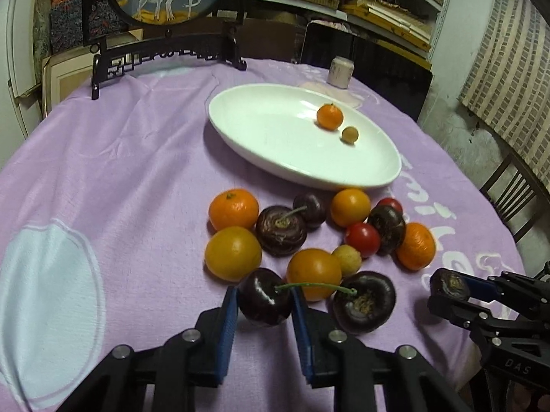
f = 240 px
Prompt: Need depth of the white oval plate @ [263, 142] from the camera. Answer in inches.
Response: The depth is 10.4 inches.

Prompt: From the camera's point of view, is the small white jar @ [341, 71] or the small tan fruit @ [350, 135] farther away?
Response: The small white jar is further.

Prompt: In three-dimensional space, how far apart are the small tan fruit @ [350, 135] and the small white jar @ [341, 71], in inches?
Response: Roughly 14.9 inches.

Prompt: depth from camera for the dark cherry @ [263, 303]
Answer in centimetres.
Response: Its depth is about 10.9 centimetres.

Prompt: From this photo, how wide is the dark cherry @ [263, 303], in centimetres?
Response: 2.6 centimetres wide.

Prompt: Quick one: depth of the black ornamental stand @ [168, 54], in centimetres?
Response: Estimated at 42.3 centimetres.

